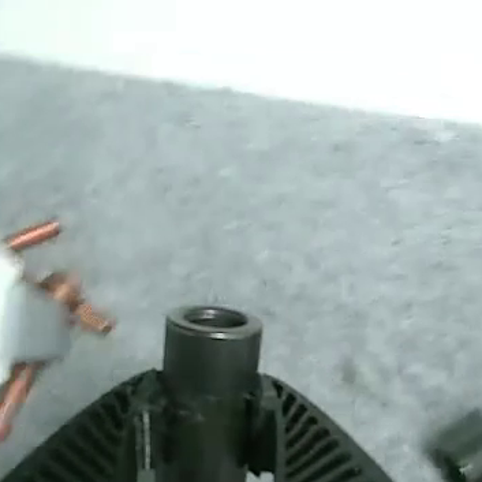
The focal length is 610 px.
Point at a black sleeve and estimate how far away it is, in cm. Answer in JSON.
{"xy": [210, 355], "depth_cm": 11.1}
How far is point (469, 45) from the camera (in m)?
0.393
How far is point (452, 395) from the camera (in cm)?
24.2
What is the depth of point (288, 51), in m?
0.435
